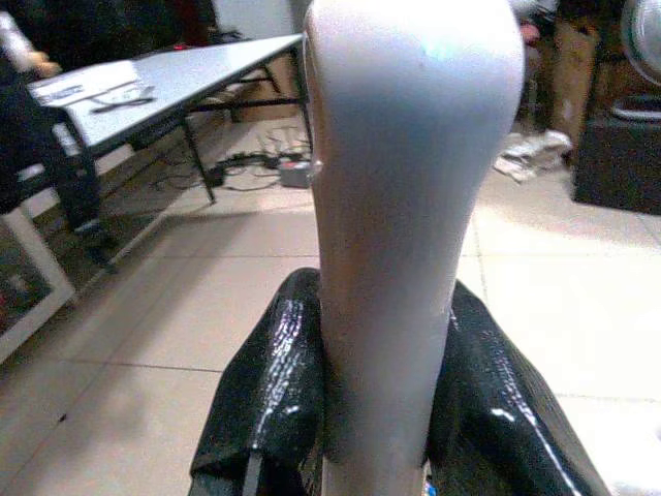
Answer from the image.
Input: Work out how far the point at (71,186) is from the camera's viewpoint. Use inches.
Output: 20.5in
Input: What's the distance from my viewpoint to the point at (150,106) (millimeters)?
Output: 794mm
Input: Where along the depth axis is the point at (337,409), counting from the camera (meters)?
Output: 0.067m
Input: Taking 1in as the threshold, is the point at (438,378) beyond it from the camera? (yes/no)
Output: yes
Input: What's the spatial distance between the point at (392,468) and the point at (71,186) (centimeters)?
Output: 57.2cm
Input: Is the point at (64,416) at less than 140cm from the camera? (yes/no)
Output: yes
